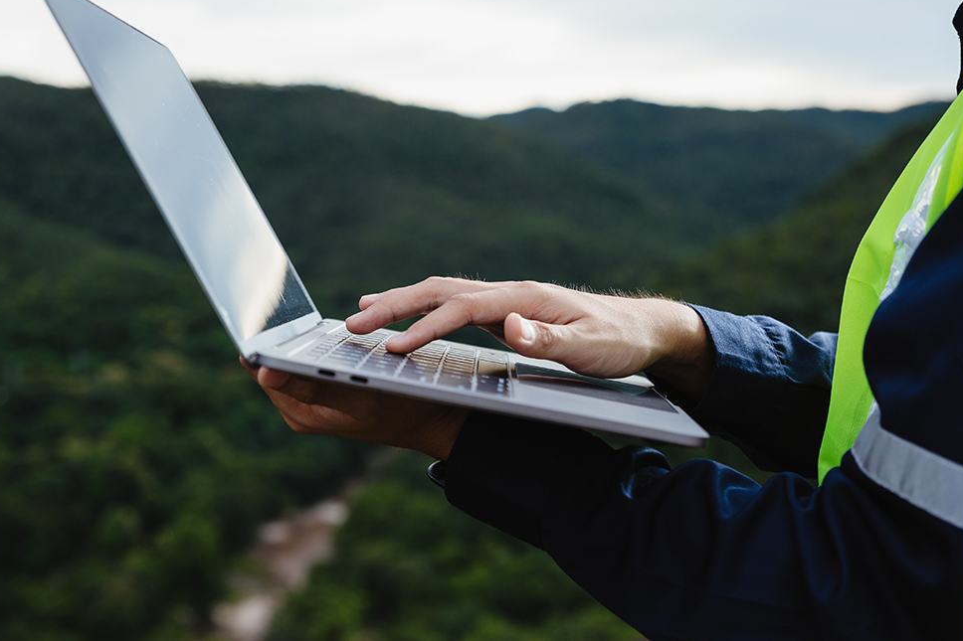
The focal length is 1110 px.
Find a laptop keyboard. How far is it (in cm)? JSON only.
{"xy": [413, 364], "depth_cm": 49.6}
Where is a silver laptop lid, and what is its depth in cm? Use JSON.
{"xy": [187, 173], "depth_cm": 52.0}
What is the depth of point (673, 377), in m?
0.578
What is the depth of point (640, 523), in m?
0.433
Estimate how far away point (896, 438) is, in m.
0.382
